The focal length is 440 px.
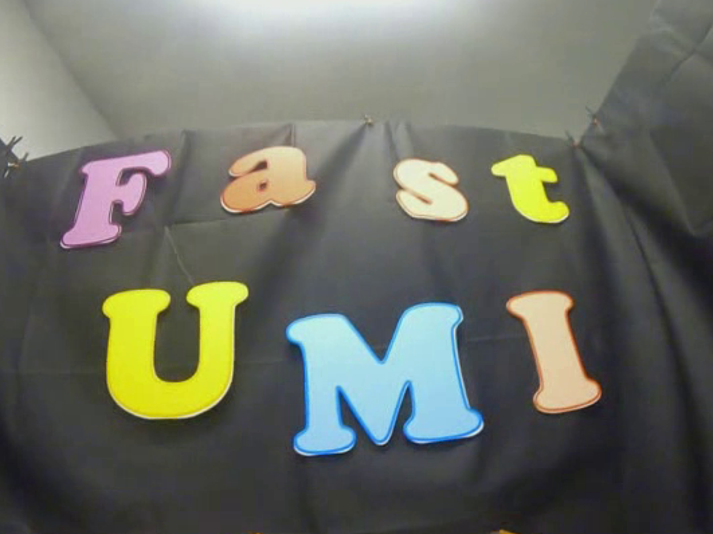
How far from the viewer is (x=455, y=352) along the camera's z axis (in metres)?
0.766

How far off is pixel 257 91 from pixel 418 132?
92.2 centimetres

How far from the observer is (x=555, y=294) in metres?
0.848

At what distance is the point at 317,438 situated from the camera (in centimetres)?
66.9

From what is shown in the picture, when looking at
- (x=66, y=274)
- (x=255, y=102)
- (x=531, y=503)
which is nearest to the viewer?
(x=531, y=503)

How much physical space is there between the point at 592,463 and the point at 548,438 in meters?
0.118

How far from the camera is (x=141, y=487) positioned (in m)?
0.602

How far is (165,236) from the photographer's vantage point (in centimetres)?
91.1

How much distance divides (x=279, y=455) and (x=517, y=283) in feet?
1.967

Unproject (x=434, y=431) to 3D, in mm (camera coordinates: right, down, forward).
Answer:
(130, 312, 678)

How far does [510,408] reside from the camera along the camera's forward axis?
2.331ft

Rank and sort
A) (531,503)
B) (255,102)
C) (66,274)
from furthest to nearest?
1. (255,102)
2. (66,274)
3. (531,503)

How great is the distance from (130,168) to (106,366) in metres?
0.608

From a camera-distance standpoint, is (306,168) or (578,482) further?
(306,168)

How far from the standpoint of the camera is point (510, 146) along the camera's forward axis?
1.131 m

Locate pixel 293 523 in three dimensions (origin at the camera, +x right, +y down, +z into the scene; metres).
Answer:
(-0.110, 0.461, 0.583)

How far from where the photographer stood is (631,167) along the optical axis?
96.1cm

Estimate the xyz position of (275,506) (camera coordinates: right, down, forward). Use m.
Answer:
(-0.139, 0.432, 0.600)

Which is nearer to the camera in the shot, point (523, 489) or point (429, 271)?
point (523, 489)

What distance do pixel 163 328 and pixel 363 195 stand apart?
20.93 inches

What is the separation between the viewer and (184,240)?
2.966 feet

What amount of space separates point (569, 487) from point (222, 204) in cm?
98.1

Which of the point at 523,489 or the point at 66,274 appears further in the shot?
the point at 66,274
